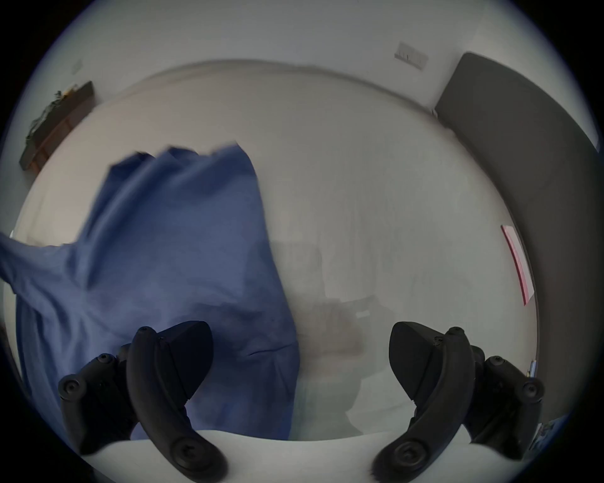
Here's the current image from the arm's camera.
How far are the spot at pixel (164,218) and the spot at pixel (374,281) from each other in centimeters? Tell me briefly.
Around 19.0 cm, point to point.
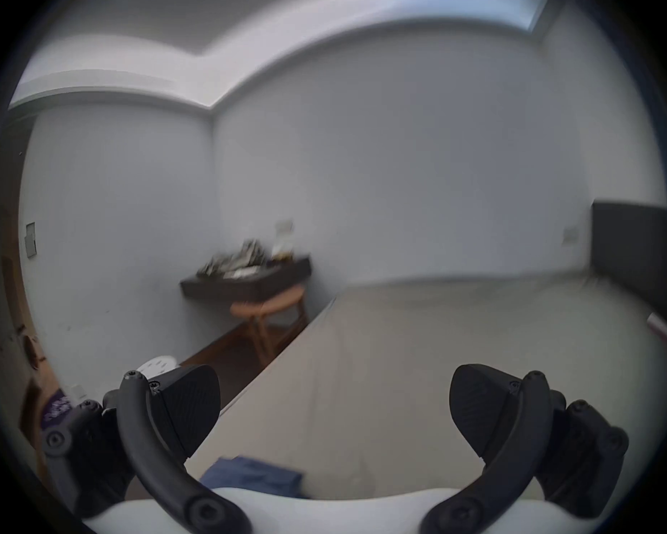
How far are the spot at pixel (432,271) and the spot at pixel (323,413) from each other in centimeters? Tell me briefly.
Around 109.2 cm, point to point.
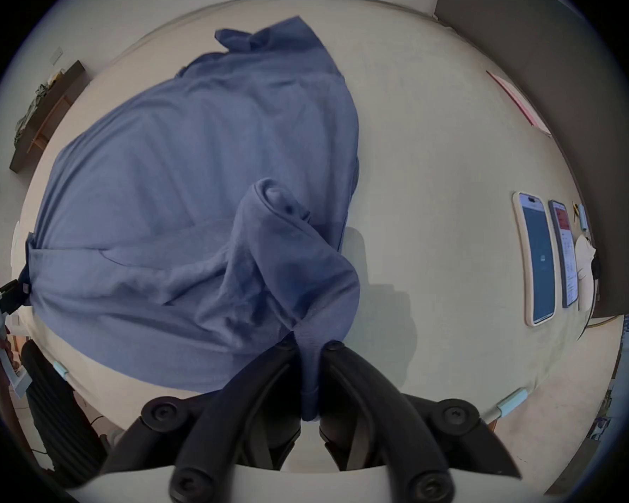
How far are the spot at pixel (470,164) and the spot at pixel (409,105) from each other in centimeters? Tell me briefly.
Around 9.2 cm, point to point.
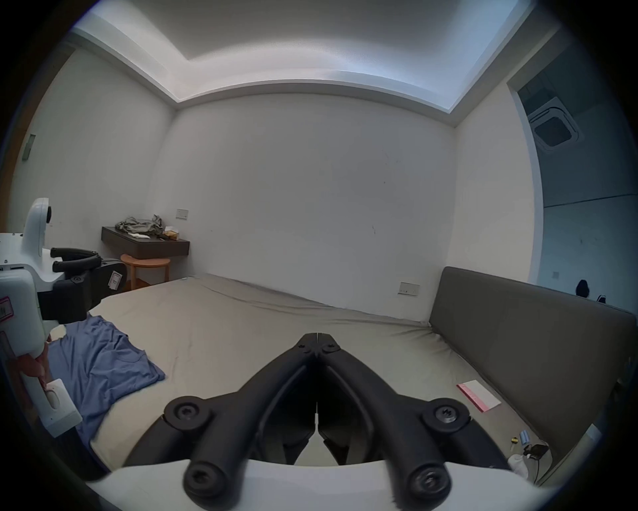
How far are the spot at pixel (368,228) and the spot at pixel (333,276) from each other in centimeters? Tell me briefly.
Around 45.4 cm, point to point.
